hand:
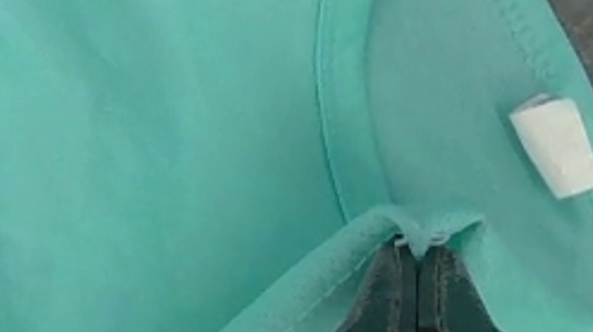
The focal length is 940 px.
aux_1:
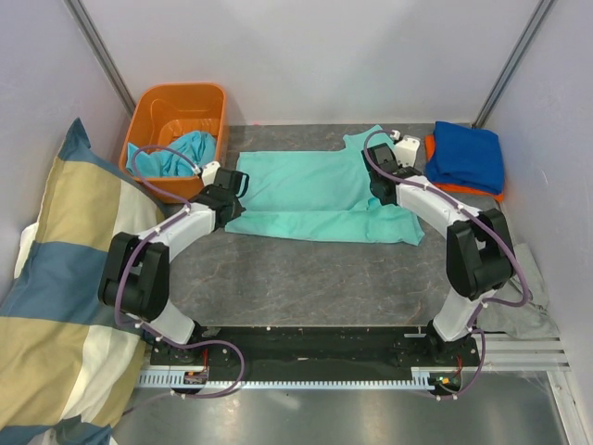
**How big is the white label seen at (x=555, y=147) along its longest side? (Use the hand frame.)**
0.027 m.

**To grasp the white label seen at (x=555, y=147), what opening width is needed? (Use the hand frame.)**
0.016 m.

